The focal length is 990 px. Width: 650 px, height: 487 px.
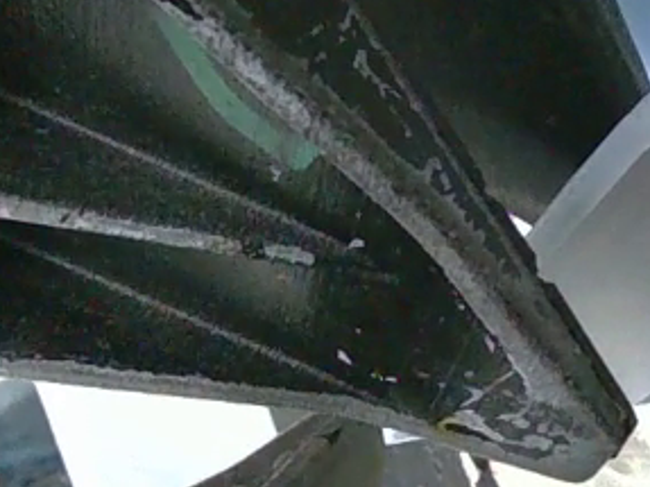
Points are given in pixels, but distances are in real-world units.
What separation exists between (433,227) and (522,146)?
1.81 inches

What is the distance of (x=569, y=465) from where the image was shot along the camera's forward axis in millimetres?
105

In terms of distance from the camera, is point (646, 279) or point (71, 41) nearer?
point (71, 41)

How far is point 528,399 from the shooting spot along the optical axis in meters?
0.098

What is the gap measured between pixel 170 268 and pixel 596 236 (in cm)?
4.6

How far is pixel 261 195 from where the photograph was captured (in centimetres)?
9.3

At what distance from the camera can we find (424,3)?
0.119 metres

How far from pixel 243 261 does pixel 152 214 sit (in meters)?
0.014

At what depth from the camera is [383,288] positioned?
0.096 m

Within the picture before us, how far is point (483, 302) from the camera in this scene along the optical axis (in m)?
0.089

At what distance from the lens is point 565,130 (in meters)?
0.122

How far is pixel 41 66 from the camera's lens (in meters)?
0.093

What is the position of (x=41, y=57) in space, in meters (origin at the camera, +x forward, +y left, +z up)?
(0.092, 0.023, 0.016)

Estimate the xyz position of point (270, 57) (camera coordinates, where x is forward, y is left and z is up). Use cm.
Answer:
(7.2, 0.3, 1.3)

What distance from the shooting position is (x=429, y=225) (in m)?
0.084

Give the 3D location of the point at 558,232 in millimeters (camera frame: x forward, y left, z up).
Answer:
(109, -26, 1)

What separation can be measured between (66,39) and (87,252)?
28mm

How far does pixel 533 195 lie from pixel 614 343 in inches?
1.07

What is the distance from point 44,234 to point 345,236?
0.114ft
